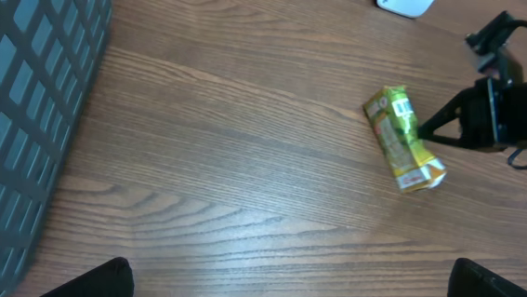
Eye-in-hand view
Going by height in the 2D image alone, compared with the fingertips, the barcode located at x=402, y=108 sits higher.
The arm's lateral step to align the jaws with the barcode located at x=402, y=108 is 15.0 centimetres right.
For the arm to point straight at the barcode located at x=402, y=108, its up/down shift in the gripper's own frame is 2.9 centimetres down.
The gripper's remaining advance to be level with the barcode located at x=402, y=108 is 30.8 centimetres.
